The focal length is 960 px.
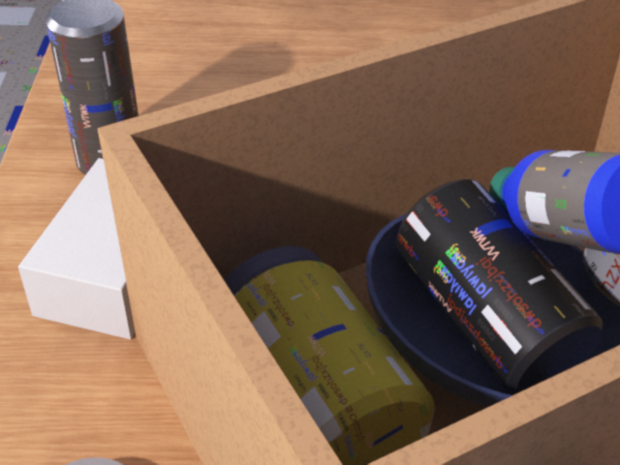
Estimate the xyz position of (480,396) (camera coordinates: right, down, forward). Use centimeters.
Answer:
(9.0, 8.7, 50.5)

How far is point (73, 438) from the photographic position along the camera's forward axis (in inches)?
22.54

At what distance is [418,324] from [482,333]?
0.064m

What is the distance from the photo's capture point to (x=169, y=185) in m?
0.544

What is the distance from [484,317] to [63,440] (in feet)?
0.846

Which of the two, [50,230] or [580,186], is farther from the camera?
[50,230]

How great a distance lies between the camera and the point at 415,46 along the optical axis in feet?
1.882

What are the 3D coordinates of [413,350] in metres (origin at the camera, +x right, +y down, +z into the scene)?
(0.055, 0.063, 0.512)

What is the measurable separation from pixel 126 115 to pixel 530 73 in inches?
11.52

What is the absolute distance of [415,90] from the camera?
591mm

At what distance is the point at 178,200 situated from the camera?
55.4cm

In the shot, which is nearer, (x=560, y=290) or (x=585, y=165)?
(x=585, y=165)

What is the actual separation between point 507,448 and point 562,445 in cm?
3.9

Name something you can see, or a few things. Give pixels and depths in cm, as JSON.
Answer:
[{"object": "jar", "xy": [332, 355], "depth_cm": 50.4}, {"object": "bottle", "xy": [597, 200], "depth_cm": 46.8}]

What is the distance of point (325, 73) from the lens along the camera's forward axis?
1.811ft

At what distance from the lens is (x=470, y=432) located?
0.372 m

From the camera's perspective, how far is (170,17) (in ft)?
3.014

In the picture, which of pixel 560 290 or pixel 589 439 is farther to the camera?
pixel 560 290
